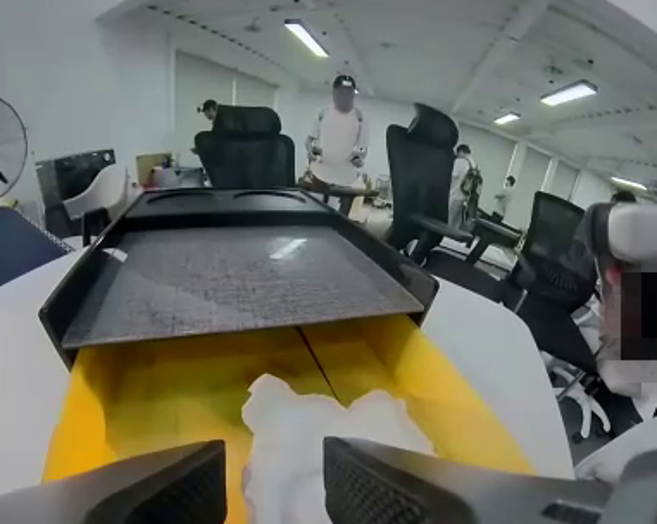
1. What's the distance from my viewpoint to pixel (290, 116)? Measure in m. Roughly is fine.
about 5.3 m
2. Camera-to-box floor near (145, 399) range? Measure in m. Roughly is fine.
about 0.1 m
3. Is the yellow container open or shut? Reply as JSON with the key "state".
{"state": "open"}
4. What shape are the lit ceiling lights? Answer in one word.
Rectangular
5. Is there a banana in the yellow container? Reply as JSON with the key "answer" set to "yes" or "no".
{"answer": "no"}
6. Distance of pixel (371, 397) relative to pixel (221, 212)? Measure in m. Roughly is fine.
about 0.2 m
